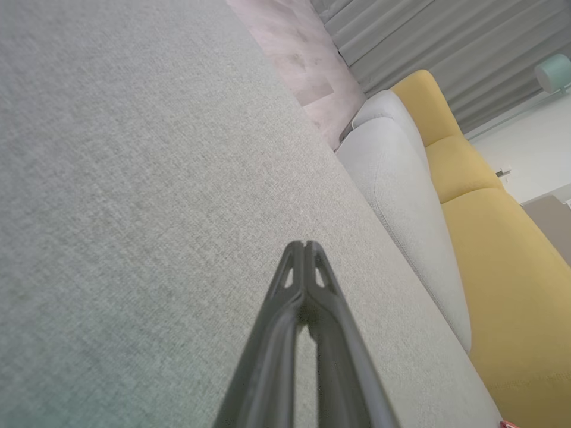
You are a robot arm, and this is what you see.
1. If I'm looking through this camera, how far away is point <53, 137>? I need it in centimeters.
12.5 centimeters.
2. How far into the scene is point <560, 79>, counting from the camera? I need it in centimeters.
253.9 centimeters.
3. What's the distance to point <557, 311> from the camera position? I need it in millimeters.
716 millimeters.
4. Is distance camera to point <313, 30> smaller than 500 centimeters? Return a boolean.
True
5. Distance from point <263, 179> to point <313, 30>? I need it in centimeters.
301.5 centimeters.
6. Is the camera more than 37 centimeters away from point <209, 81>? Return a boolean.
False
